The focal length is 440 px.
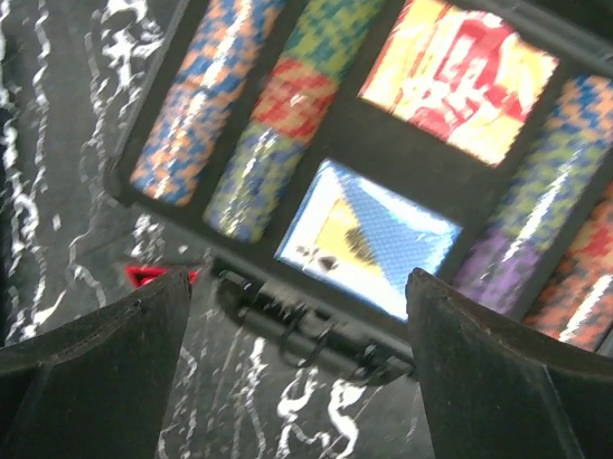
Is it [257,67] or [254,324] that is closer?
[257,67]

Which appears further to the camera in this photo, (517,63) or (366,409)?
(366,409)

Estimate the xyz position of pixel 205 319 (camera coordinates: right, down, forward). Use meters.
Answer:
(-0.079, 0.070, 0.342)

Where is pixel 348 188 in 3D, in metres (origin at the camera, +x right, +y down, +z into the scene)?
(0.025, -0.024, 0.259)

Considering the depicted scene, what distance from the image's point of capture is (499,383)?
79 mm

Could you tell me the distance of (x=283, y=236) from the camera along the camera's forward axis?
0.891 ft

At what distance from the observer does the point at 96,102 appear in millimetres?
321

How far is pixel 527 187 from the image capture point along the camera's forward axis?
9.81 inches

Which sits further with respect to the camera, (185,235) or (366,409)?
(366,409)

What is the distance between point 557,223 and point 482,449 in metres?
0.200

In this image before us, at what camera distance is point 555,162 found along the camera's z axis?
9.57 inches

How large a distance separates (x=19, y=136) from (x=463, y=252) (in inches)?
13.08

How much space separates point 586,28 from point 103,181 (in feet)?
1.087

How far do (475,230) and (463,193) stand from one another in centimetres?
2.4

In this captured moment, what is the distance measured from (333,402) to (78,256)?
231 mm

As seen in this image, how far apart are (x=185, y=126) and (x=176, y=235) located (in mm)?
107

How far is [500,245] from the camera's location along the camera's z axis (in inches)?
9.95

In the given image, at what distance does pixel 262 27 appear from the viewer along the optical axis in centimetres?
24.8

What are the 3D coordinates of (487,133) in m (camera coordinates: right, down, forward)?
(0.102, -0.055, 0.248)

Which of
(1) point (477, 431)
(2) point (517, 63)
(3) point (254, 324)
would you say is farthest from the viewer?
(3) point (254, 324)

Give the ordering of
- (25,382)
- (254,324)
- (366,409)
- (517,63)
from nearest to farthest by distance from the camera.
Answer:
1. (25,382)
2. (517,63)
3. (254,324)
4. (366,409)

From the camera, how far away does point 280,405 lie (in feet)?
1.147

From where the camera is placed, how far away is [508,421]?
0.076 m
